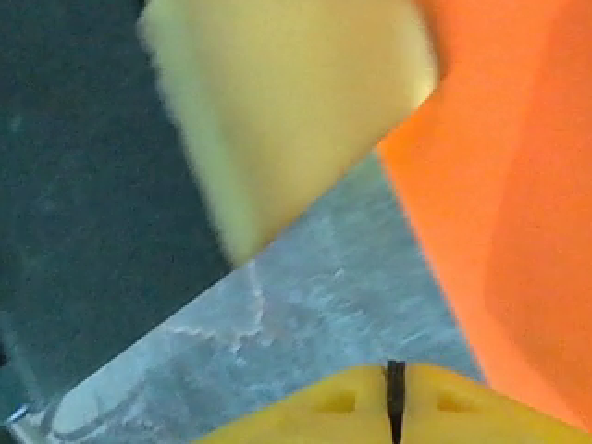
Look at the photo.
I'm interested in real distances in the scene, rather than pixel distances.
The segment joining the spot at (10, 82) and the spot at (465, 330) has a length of 7.3 cm.
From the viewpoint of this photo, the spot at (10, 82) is 8.6 cm away.
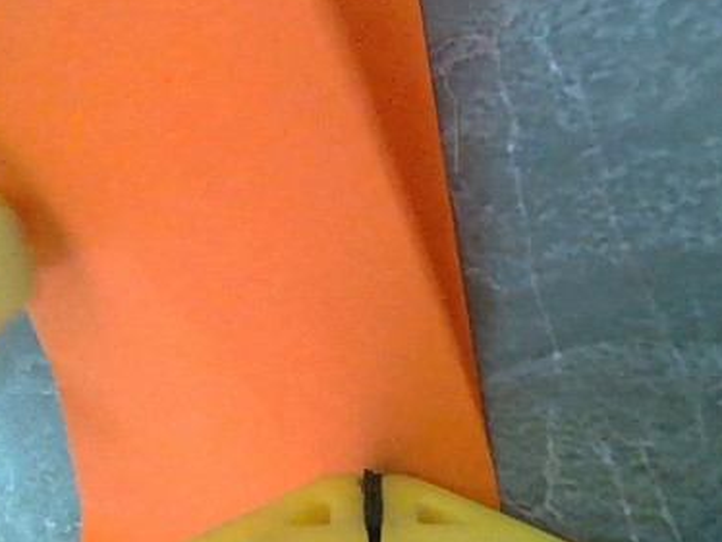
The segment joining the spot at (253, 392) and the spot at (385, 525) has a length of 3.4 cm.
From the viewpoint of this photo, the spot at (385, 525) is 7.8 cm away.
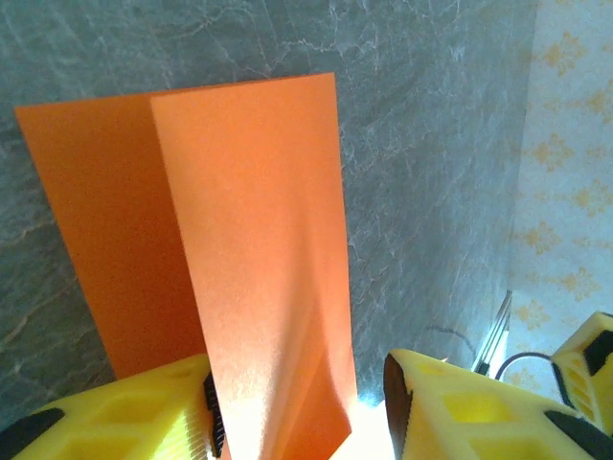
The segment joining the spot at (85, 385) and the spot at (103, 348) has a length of 0.8 cm.
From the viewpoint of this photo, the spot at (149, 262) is 8.5 cm away.
